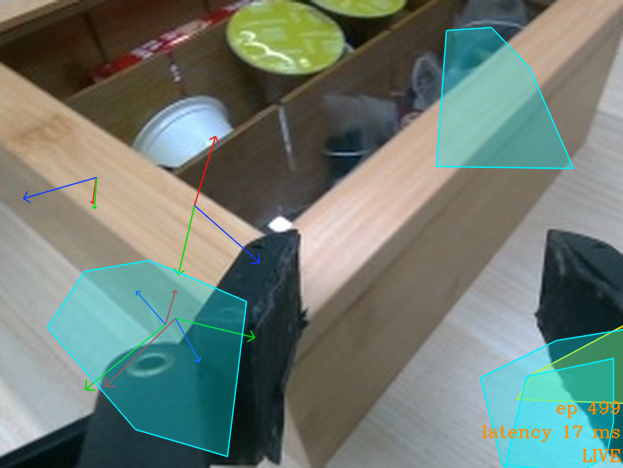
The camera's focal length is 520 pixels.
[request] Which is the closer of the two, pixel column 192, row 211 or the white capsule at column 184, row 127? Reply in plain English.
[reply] Pixel column 192, row 211 is closer to the camera.
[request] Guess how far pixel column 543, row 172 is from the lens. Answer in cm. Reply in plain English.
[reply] 23.1 cm, roughly.
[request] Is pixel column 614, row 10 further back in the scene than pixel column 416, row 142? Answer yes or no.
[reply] Yes.
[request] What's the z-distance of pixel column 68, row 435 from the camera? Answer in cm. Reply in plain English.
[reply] Its depth is about 6.6 cm.
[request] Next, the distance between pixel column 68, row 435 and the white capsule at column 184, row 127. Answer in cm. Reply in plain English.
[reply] That's roughly 17.7 cm.
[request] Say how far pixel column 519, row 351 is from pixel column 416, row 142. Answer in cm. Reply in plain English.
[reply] About 10.0 cm, straight-line.
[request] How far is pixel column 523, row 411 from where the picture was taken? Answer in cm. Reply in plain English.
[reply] 18.3 cm, roughly.
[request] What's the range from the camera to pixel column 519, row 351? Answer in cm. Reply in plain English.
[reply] Close to 19.8 cm.
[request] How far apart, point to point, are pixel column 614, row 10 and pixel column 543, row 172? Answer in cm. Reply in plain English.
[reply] 7.4 cm
